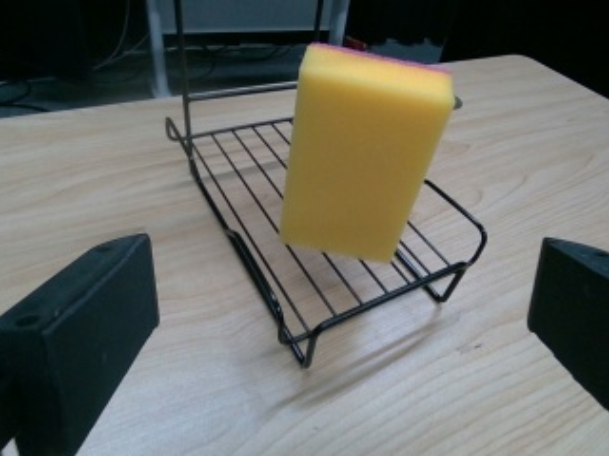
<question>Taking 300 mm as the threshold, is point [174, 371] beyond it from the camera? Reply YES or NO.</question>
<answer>NO</answer>
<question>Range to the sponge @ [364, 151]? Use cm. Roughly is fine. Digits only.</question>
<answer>20</answer>
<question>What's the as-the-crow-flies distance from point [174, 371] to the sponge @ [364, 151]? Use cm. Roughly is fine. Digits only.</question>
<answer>15</answer>
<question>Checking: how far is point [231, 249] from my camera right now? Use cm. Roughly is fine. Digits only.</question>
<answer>29</answer>
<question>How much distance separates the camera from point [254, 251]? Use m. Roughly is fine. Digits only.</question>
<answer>0.29</answer>
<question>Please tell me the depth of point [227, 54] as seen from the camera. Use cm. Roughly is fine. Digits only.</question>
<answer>203</answer>
